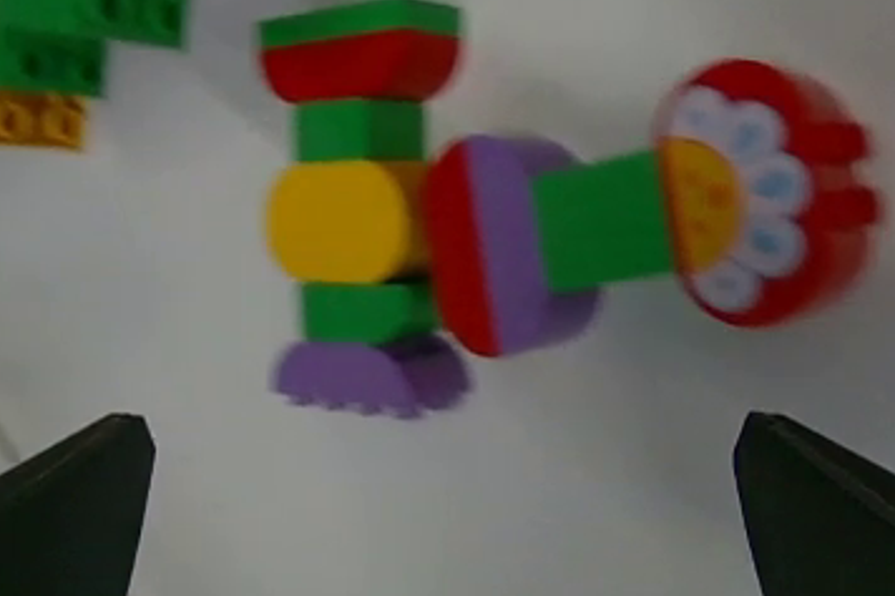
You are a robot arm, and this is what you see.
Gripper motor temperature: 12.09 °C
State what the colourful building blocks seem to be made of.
Plastic
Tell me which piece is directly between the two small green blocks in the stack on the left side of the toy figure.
A yellow rounded block sits between the two small green blocks.
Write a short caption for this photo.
Colourful toy building blocks, including one with a flower face, lie joined together on a pale surface below a gripper.
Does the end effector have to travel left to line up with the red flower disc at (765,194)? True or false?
false
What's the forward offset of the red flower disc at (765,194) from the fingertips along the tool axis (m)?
0.084 metres
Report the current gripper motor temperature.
The gripper motor temperature is 12.09 °C.
